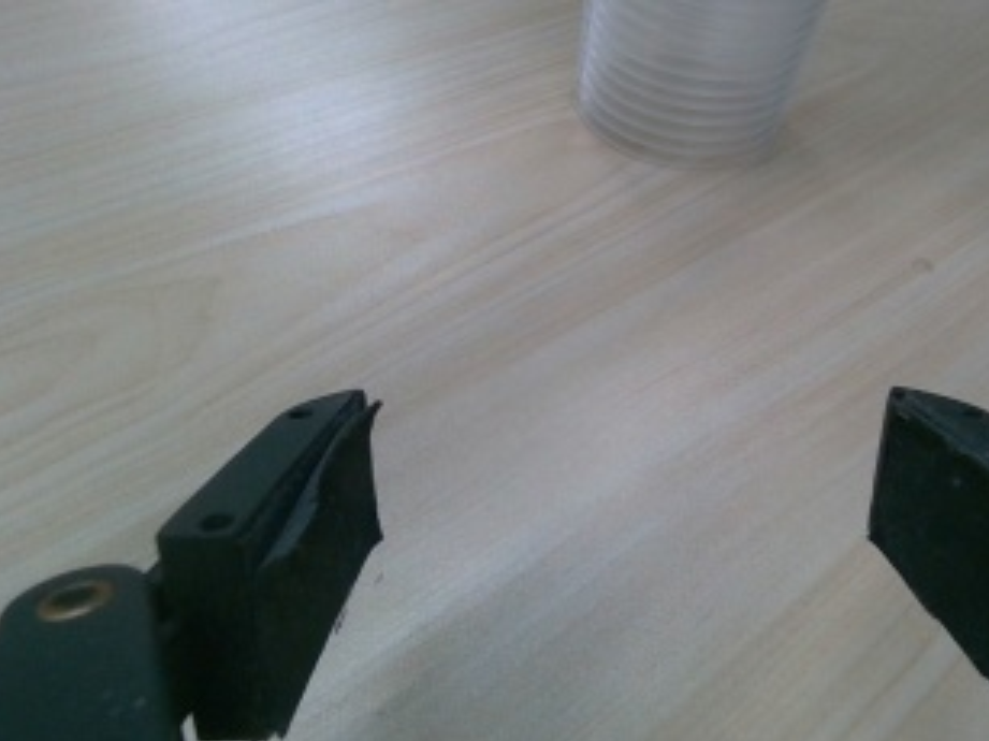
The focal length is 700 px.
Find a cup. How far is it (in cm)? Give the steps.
Pixel: (687, 66)
Opposite edges: (581, 83), (790, 83)
Apparent size = 790 - 581 = 209 px
Actual size ≈ 6.4 cm
Distance = focal length · actual size / apparent size = 700 · 6.4 / 209 = 21.4 cm
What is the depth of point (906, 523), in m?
0.09
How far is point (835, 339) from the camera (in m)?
0.19
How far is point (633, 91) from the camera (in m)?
0.21
